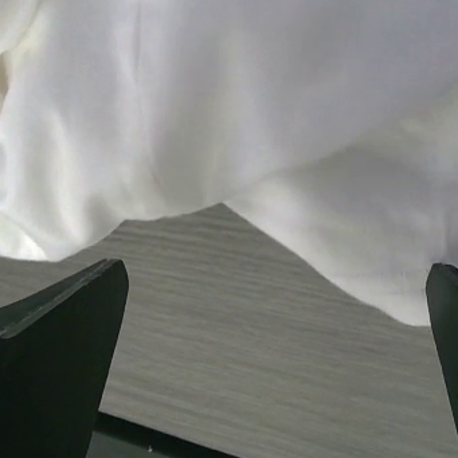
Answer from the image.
Taken left-right from the claw, the cloth at <344, 66> is located 18 millimetres right.
The z-distance from the camera to the cloth at <344, 66> is 135 millimetres.
